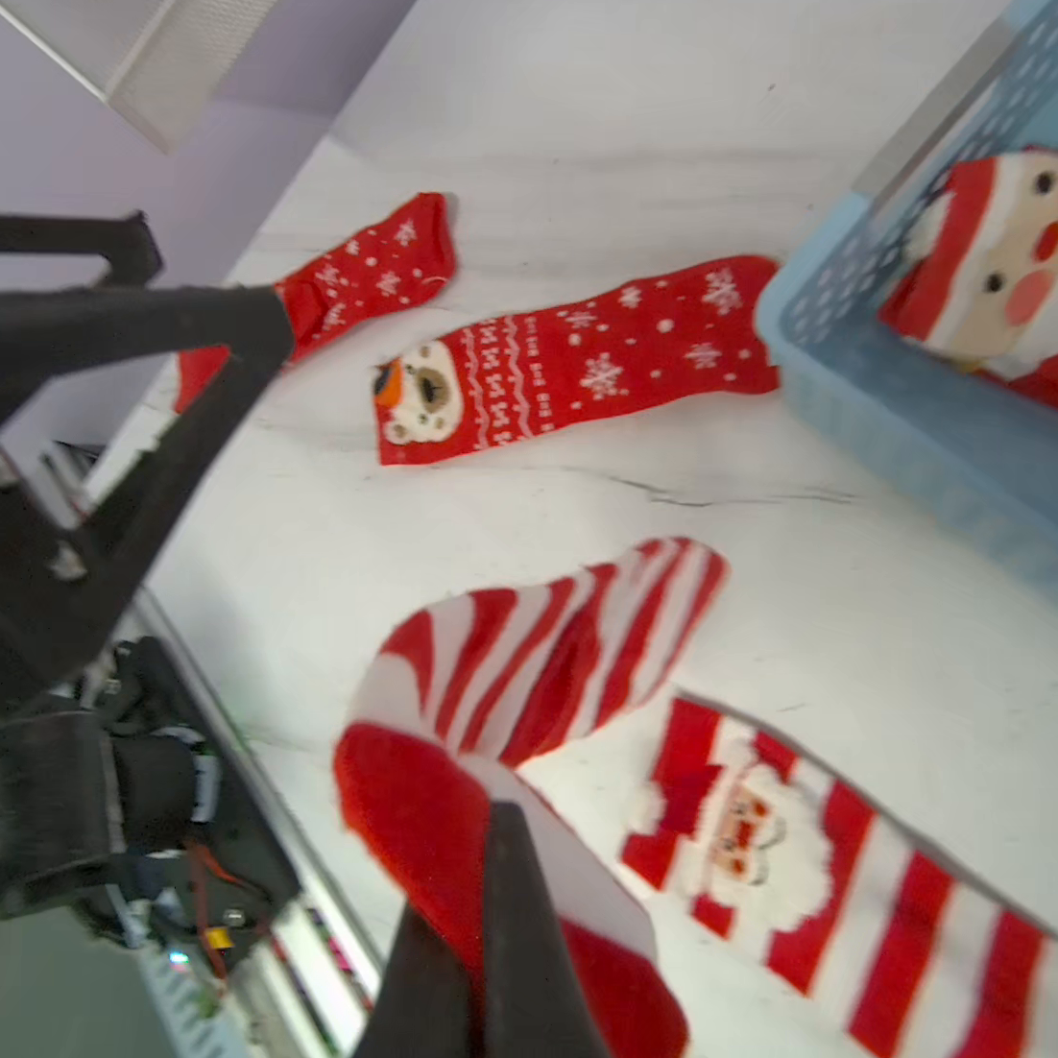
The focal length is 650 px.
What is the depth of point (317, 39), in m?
0.506
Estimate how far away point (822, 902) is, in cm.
25.6
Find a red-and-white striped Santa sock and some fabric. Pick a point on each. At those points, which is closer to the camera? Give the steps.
Red-and-white striped Santa sock: pixel (805, 877), depth ≈ 26.0 cm
Fabric: pixel (516, 376), depth ≈ 37.6 cm
Comparison: 26.0 < 37.6
Closer: red-and-white striped Santa sock
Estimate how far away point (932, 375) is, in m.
0.298
